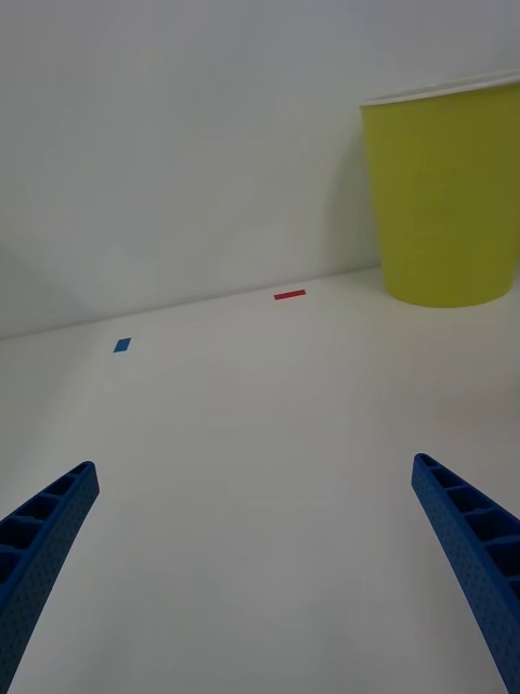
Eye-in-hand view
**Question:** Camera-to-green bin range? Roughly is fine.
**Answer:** Close to 434 millimeters.

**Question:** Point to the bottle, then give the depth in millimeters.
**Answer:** There isn't a bottle in this view.

